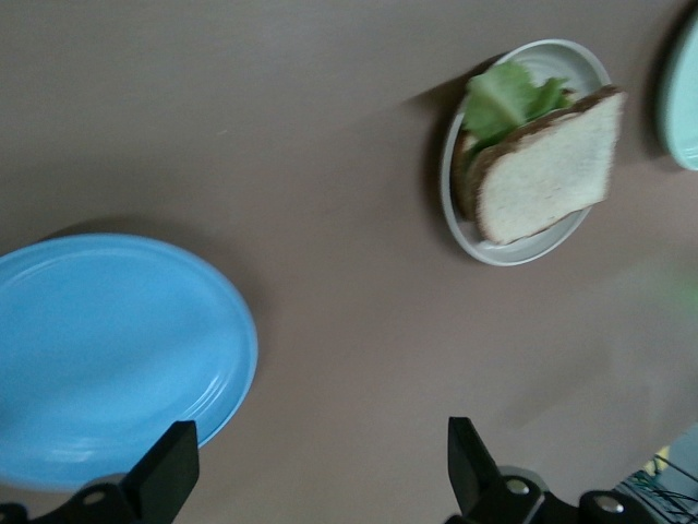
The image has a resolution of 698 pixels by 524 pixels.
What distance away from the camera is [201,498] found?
391 millimetres

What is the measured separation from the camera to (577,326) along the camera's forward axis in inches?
21.24

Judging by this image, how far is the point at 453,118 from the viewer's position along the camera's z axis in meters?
0.359

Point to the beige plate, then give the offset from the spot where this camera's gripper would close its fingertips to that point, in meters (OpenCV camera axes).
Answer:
(513, 252), offset (0.171, -0.076, 0.257)

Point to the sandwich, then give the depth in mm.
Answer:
[540,163], 338 mm

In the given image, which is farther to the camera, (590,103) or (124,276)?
(590,103)

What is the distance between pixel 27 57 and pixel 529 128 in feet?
1.083

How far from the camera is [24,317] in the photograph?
10.63 inches

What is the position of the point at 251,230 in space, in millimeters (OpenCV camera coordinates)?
(-77, -27, 321)

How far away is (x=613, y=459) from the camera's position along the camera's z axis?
72.0 cm

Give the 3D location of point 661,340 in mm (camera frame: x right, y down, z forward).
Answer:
(475, 113, 644)

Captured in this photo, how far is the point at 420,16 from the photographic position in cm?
31.7

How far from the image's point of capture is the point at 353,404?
428mm

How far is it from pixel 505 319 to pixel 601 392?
27.6cm

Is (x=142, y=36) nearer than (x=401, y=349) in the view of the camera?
Yes

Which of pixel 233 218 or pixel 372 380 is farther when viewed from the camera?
pixel 372 380

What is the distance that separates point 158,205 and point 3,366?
0.145 meters

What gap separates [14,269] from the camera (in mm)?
253
